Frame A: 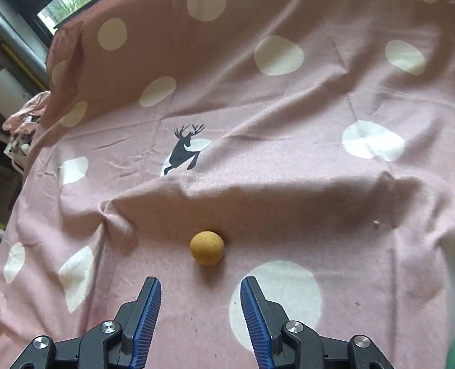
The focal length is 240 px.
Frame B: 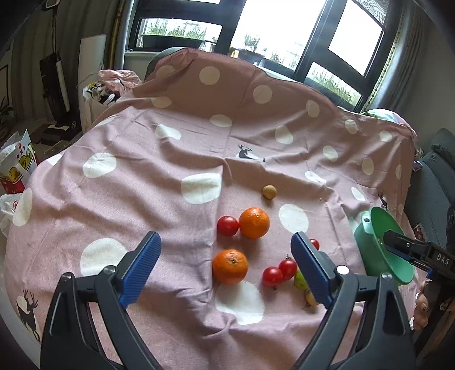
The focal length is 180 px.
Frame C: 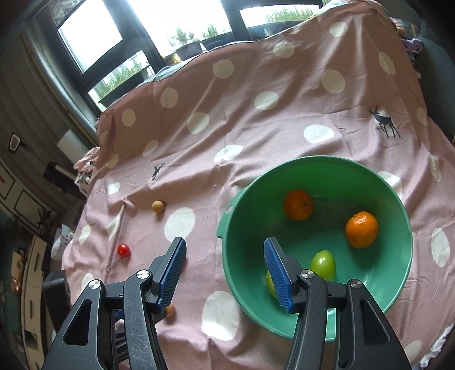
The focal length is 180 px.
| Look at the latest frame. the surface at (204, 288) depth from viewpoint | 21.4cm |
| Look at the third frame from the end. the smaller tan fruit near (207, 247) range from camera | 16.9cm |
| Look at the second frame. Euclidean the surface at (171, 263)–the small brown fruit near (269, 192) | 21.1cm |
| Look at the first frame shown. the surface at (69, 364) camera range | 4.7cm |
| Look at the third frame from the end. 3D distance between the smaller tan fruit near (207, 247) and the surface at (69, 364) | 12.8cm |
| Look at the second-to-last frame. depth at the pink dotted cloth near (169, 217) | 23.0cm |
